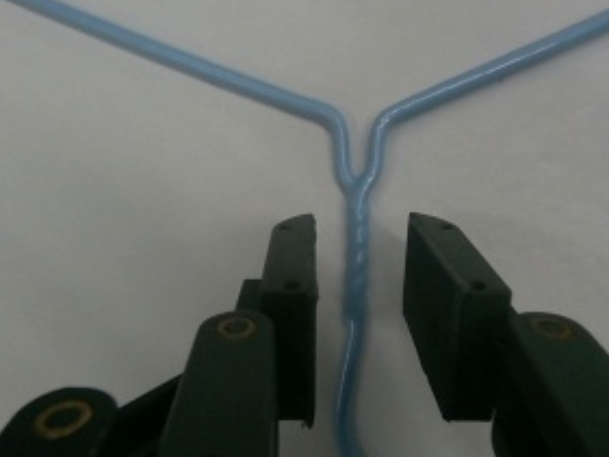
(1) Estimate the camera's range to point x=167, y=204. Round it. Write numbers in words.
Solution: Thirteen centimetres
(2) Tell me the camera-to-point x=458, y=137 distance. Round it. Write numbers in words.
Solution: Twelve centimetres
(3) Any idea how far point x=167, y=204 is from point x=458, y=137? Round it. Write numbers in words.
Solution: Eight centimetres
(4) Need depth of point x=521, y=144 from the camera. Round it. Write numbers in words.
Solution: Twelve centimetres
